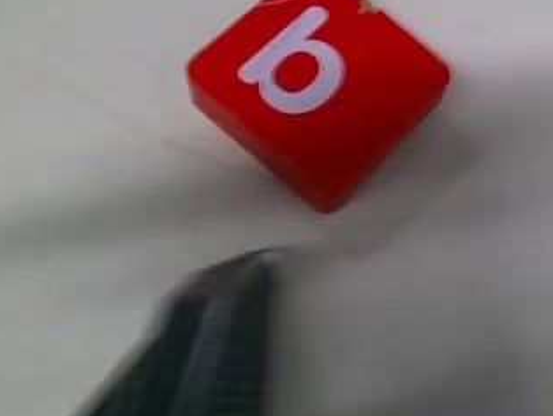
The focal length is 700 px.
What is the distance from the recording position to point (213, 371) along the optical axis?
0.231 ft

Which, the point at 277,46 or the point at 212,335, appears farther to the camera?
the point at 277,46

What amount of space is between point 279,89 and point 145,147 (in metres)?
0.025

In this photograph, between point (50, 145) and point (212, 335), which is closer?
point (212, 335)

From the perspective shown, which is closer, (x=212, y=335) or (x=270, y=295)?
(x=212, y=335)

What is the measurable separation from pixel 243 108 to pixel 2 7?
0.049 meters

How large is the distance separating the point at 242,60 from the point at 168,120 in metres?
0.018

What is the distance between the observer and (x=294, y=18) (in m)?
0.112

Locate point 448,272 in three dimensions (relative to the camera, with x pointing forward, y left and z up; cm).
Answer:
(10.9, -2.8, -1.0)

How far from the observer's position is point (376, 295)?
0.108 m

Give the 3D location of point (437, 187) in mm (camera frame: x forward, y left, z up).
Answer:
(115, -27, 3)

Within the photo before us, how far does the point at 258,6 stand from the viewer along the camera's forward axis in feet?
0.369

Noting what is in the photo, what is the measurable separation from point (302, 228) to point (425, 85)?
3.0cm

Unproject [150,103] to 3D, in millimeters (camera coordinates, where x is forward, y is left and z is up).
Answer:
(120, 20, 17)

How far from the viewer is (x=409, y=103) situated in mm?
107

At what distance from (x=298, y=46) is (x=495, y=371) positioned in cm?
5.9

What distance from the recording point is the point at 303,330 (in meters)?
0.107

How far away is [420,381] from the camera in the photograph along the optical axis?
0.103 m

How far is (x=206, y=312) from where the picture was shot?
78 mm

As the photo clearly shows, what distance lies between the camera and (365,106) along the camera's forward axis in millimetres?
107
